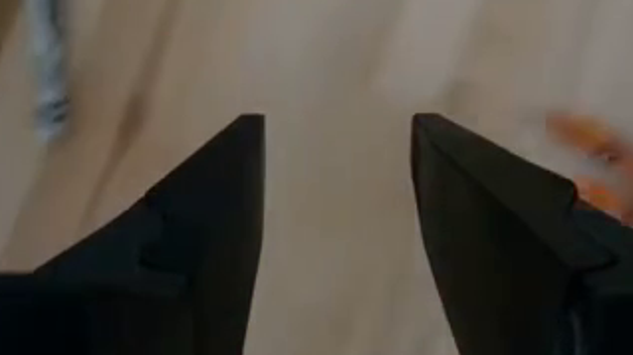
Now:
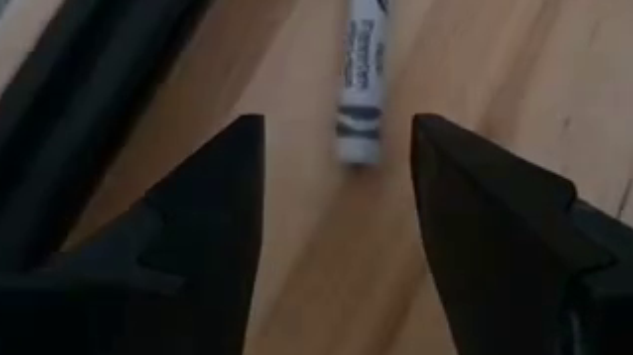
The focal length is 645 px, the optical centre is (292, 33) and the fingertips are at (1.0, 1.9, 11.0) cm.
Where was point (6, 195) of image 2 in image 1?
out of view
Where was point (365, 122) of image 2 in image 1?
[55, 111]
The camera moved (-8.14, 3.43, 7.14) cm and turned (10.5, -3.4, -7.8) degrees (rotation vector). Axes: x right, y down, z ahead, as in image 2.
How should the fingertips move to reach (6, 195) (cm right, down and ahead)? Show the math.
Match in image 1: out of view, so can't triangulate
Depth by eye ≈ 11.2 cm
Right of the camera = (x − centre x) × depth / focal length = (6 − 292) × 11.2 / 645 = -5.0 cm
Down from the camera = (y − centre y) × depth / focal length = (195 − 33) × 11.2 / 645 = 2.8 cm
Offset = (right, down, depth) − fingertips = (-5.0, 2.8, 11.2) − (1.0, 1.9, 11.0) = (-6.0, 0.9, 0.2) cm
Would closing now pinch that exact spot? no
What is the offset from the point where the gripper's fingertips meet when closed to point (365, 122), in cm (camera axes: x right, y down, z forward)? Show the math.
Match in image 1: (55, 111)
Lens distortion: small
With the camera's turn undone = (55, 111) rotated by (-10.5, 3.4, 7.8) degrees = (74, 200)
Shift in x = 74 − 365 = -291 px
Pixels from centre = 74 − 292 = -218 px
Depth = (focal length × move right − pixels from centre × move ahead) / shift = (645 × (-8.14) − (-218) × 7.14) / (-291) = (-5250.3 − (-1556.52)) / (-291) = -3693.78 / (-291) = 12.7 cm
Right of the camera = (x − centre x) × depth / focal length = (365 − 292) × 12.7 / 645 = 1.4 cm
Down from the camera = (y − centre y) × depth / focal length = (122 − 33) × 12.7 / 645 = 1.8 cm
Offset = (right, down, depth) − fingertips = (1.4, 1.8, 12.7) − (1.0, 1.9, 11.0) = (0.4, -0.1, 1.7) cm
Would closing now pinch that exact spot? no
